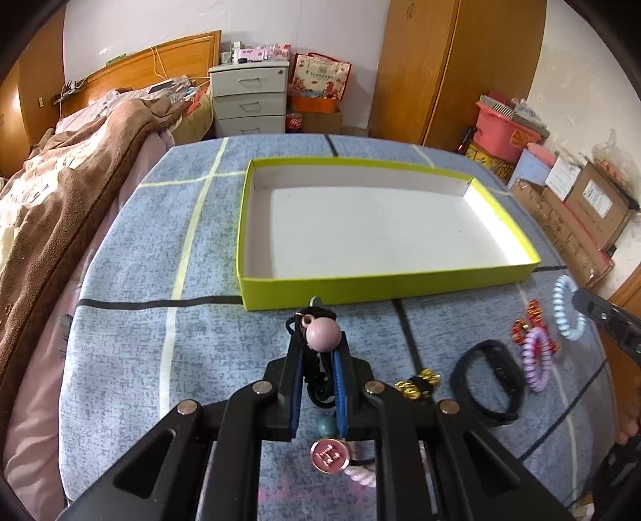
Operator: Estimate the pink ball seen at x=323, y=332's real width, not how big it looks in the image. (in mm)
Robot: 15 mm
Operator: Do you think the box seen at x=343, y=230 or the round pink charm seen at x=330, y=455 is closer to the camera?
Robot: the round pink charm
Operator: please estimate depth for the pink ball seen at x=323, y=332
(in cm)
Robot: 10.0 cm
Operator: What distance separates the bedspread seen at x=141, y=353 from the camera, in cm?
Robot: 12.2 cm
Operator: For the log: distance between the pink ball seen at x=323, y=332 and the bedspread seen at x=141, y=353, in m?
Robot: 0.119 m
